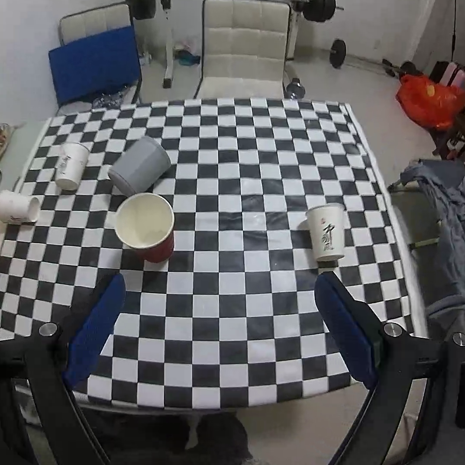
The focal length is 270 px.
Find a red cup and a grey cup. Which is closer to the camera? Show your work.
Red cup: at (145, 214), depth ≈ 38.6 cm
Grey cup: at (145, 162), depth ≈ 47.0 cm
Compare the depths: 38.6 < 47.0
Answer: red cup
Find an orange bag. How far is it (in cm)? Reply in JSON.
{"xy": [431, 103], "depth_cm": 152.6}
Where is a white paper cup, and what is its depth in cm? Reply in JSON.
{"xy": [325, 218], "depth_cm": 42.4}
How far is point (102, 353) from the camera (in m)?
0.356
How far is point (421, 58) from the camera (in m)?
2.016
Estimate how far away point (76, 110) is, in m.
1.113
